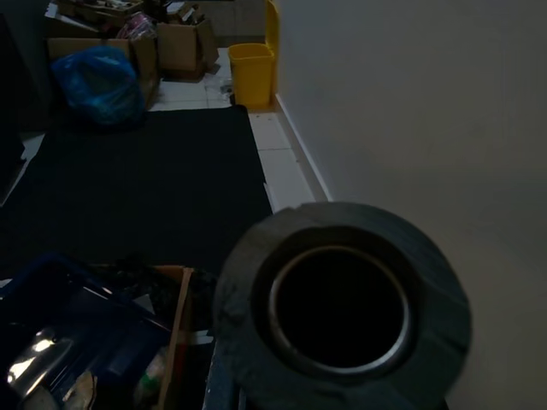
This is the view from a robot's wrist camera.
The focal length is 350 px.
Input: The surface at [515, 143] from the surface at [340, 193], distance? Use a full sentence.
Output: The 3D distance between the surface at [515, 143] and the surface at [340, 193] comes to 62.0 centimeters.
Input: Say which is more distant from the camera: the surface at [434, 109] or the surface at [340, 193]. Use a full sentence.
Output: Between the surface at [434, 109] and the surface at [340, 193], the one lying at greater depth is the surface at [340, 193].
Input: What depth does the camera see the surface at [167, 327] at? Use a full sentence.
Output: The distance between the lens and the surface at [167, 327] is 68.6 centimeters.
Input: need distance the surface at [167, 327] to the surface at [65, 360]
Use a full sentence.
Output: The estimated distance from the surface at [65, 360] to the surface at [167, 327] is 18.1 centimeters.
Input: How far is the surface at [285, 143] located from the surface at [434, 109]? Reply in plain English.
Output: Straight-line distance, the surface at [285, 143] to the surface at [434, 109]: 99.9 centimeters.
Input: closest to cam between the surface at [285, 143] and the surface at [498, 132]? Use a full sentence.
Output: Out of the surface at [285, 143] and the surface at [498, 132], closest to the camera is the surface at [498, 132].
Input: What is the depth value of the surface at [515, 143]? Use a full sentence.
Output: Measured from the camera, the surface at [515, 143] is 44.1 centimeters away.
Input: depth from camera for the surface at [65, 360]
Use a full sentence.
Output: The range from the camera to the surface at [65, 360] is 63.6 centimeters.
